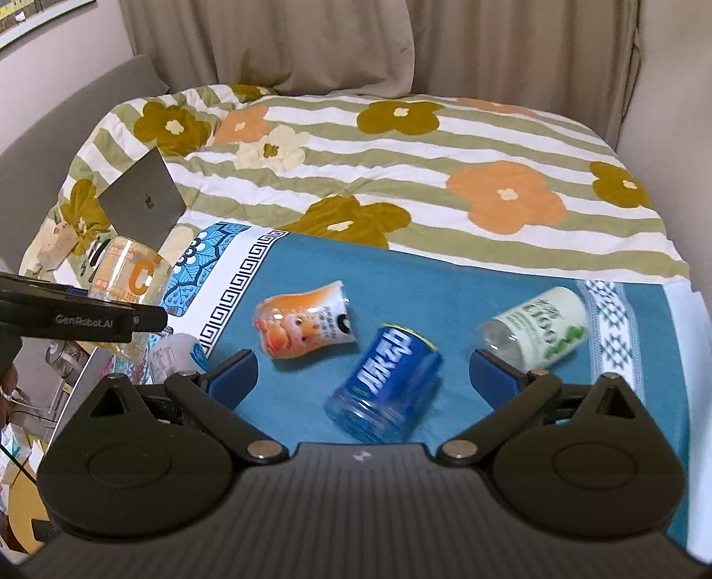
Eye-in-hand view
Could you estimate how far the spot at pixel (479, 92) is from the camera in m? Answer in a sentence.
It's about 1.131 m away.

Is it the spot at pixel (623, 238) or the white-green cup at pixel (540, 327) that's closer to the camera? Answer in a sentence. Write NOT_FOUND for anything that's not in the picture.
It's the white-green cup at pixel (540, 327).

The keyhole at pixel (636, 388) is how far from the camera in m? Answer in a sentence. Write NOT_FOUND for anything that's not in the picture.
NOT_FOUND

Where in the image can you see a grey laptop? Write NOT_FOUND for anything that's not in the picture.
(142, 205)

